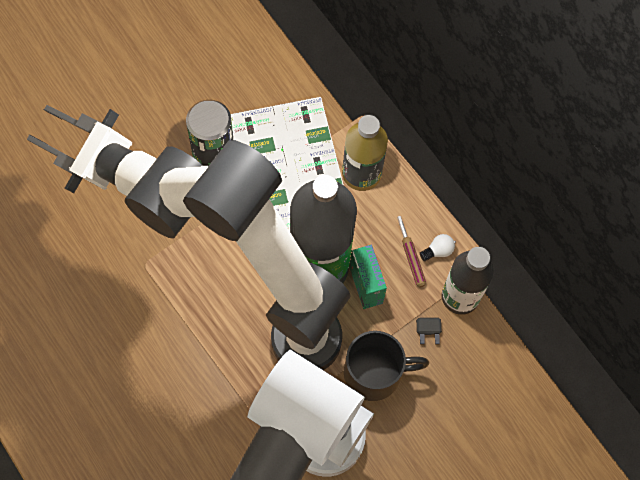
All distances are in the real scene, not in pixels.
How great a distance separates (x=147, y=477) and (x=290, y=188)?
47.8 centimetres

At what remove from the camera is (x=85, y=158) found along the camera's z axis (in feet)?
4.825

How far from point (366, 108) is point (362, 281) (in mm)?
1064

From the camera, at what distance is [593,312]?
2306 mm

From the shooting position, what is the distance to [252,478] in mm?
1148

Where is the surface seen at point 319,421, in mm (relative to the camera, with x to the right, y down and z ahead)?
(-1, 180, 1130)

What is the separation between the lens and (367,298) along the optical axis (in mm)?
1642

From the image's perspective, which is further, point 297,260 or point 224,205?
point 297,260

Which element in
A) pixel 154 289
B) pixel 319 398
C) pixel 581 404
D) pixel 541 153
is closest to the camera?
pixel 319 398

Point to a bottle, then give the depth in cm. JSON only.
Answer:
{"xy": [324, 224], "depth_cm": 146.0}

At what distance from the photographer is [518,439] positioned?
163.2cm

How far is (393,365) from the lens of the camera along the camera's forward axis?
165.9cm

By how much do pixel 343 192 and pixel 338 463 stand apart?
0.353m

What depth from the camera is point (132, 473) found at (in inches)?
63.07

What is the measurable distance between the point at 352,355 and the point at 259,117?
405mm

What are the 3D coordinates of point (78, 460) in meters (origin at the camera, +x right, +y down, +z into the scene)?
(-0.340, 0.311, 1.606)

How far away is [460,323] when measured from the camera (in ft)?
5.544

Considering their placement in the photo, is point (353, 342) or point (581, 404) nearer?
point (353, 342)
